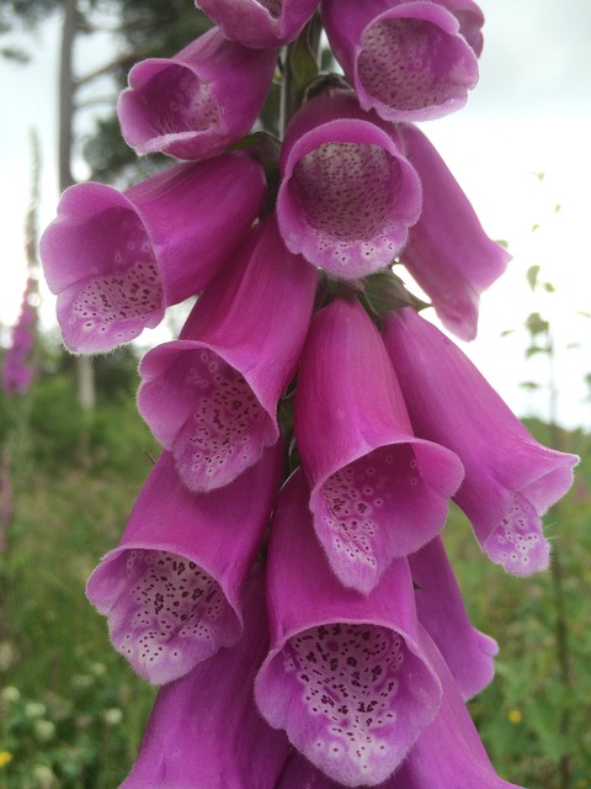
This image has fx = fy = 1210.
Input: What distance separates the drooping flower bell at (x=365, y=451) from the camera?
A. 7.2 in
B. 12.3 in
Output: A. 7.2 in
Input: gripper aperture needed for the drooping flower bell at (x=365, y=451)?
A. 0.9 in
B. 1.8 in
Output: A. 0.9 in
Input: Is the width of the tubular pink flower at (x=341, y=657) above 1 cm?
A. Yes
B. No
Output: A. Yes
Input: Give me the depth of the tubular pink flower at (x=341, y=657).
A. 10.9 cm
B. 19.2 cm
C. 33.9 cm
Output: B. 19.2 cm
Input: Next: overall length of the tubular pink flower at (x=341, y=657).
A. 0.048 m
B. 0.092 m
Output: A. 0.048 m
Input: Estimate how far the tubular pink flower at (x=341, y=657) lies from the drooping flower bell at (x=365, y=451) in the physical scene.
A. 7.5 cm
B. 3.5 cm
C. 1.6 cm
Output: B. 3.5 cm
